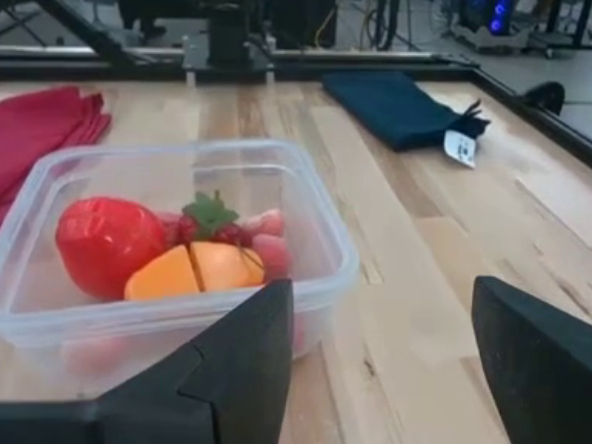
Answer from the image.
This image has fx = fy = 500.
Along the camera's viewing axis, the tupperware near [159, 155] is 35 cm out.
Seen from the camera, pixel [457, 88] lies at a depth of 71 cm.
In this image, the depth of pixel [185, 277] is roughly 28 cm.
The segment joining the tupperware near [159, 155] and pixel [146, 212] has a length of 6 cm.
